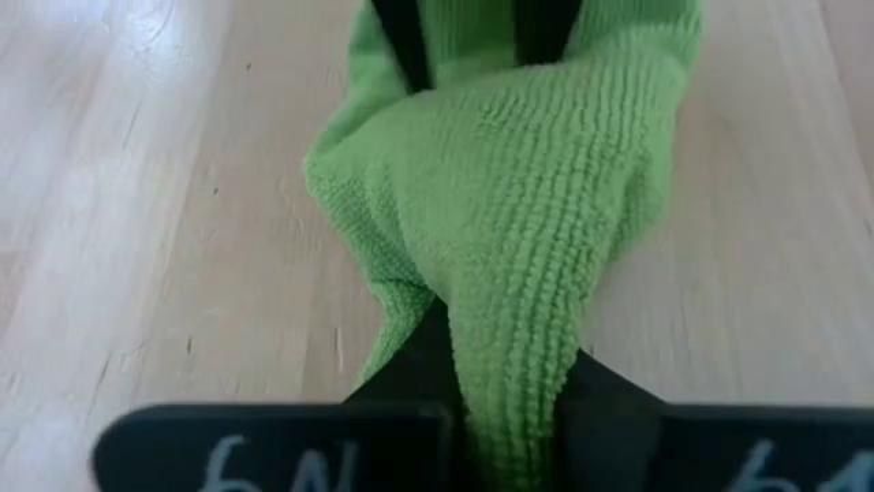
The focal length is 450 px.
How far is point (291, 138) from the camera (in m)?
0.113
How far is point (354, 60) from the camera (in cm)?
11.6
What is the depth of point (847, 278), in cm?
8.4
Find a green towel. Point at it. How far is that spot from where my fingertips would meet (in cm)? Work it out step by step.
Where the fingertips would meet: pixel (478, 321), depth ≈ 10.9 cm
Green towel: pixel (489, 179), depth ≈ 8.9 cm
Forward = object depth - fingertip depth = 8.9 - 10.9 = -2.0 cm
Right of the fingertips ≈ 0.0 cm
Down from the fingertips ≈ -3.2 cm
Distance = √(forward² + right² + down²) = √((-2.0)² + 0.0² + (-3.2)²) = 3.8 cm
